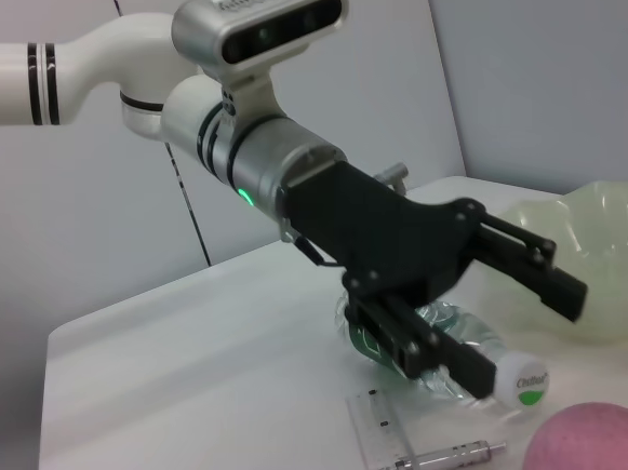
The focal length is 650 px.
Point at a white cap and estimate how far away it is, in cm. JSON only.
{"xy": [521, 386], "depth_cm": 38.1}
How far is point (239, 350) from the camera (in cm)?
60.8
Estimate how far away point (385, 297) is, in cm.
30.6
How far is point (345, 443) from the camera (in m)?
0.43
